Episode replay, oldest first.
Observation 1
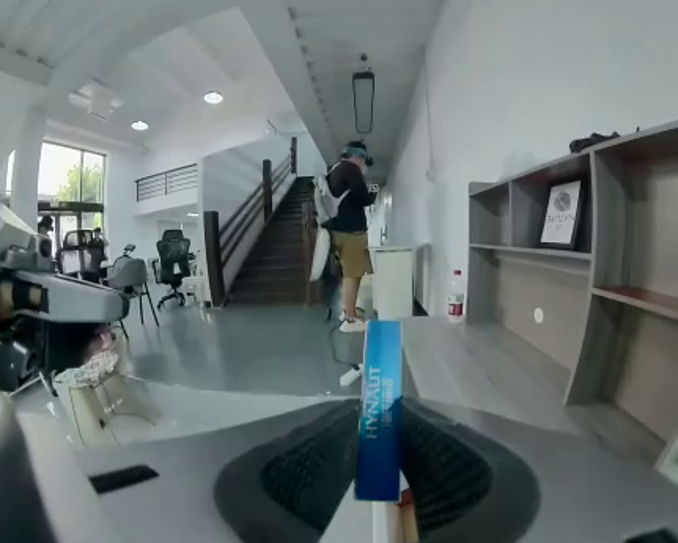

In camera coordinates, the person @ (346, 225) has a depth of 6 ft.
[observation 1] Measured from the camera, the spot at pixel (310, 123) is 9 ft away.
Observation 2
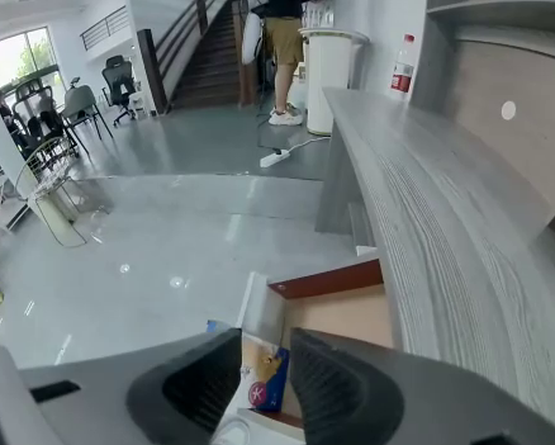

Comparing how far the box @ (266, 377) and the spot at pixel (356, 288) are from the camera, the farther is the spot at pixel (356, 288).
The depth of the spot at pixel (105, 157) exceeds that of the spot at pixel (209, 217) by 1 ft.
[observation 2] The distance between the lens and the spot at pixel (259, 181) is 3 ft.
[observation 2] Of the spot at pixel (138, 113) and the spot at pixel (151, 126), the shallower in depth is the spot at pixel (151, 126).
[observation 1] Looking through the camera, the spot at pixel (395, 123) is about 10 ft away.
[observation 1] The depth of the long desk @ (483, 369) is 2 ft.
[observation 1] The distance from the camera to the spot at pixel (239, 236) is 12 ft.
